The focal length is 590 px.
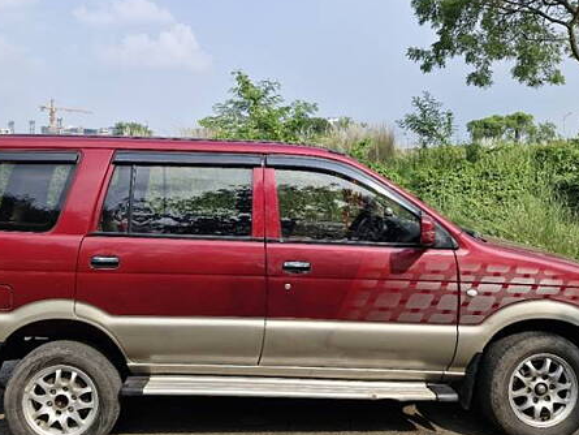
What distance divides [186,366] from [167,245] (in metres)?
0.79

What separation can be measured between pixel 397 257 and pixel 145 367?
1.78 m

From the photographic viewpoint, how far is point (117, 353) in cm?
389

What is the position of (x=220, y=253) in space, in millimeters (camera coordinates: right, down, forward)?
(-441, 227, 3751)

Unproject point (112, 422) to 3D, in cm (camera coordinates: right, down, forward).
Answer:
(-111, 128, 370)

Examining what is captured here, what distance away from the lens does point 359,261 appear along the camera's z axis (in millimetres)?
3819

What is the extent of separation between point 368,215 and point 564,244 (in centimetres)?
611

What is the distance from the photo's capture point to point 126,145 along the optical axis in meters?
3.92

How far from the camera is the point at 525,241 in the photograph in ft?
30.2

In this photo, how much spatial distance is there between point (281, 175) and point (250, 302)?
88 cm

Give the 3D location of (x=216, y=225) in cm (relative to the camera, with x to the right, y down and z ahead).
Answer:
(-48, 5, 385)

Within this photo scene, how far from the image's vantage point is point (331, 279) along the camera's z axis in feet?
12.5

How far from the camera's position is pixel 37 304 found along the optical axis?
3648 millimetres

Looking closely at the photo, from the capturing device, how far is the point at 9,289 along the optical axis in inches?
143

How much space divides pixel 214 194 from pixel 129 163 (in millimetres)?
606

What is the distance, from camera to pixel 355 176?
4.05 metres

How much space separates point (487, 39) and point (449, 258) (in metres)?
17.5

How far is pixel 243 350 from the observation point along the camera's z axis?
12.5ft
